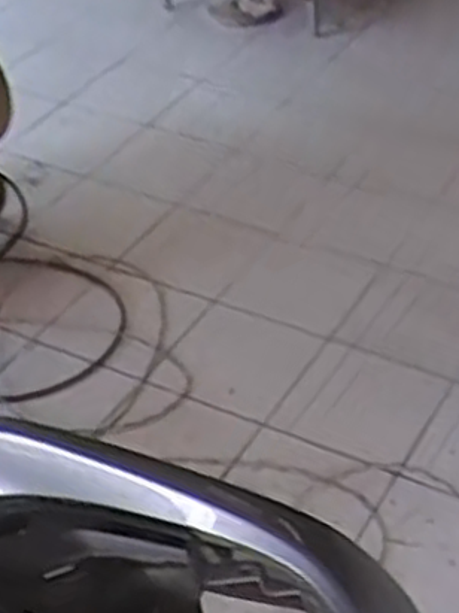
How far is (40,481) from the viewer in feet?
2.715

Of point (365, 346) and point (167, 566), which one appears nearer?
point (167, 566)

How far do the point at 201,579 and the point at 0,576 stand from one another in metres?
0.168

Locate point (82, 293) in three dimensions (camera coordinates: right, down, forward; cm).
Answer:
(-37.7, -3.0, 263.7)

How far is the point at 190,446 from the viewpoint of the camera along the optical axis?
6.924 ft

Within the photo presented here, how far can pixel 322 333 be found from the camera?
2.472 meters

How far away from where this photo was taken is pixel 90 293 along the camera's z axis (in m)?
2.641

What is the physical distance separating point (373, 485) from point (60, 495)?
125.9 cm

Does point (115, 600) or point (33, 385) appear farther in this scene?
point (33, 385)

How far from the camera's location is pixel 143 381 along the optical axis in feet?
7.666

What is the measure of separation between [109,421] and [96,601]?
1.384 m

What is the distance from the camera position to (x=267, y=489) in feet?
6.588

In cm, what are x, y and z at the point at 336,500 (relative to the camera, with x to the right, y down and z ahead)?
(21.4, 39.0, 196.9)

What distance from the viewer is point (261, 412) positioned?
236.5cm

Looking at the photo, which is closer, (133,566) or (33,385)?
(133,566)

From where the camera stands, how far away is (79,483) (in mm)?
832

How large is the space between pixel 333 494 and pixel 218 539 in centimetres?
117.7

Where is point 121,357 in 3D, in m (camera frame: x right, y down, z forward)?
(-0.258, 0.124, 2.414)

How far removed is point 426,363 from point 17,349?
0.994 metres

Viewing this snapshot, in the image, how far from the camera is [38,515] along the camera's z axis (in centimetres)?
80.3

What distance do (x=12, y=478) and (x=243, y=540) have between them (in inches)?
7.83
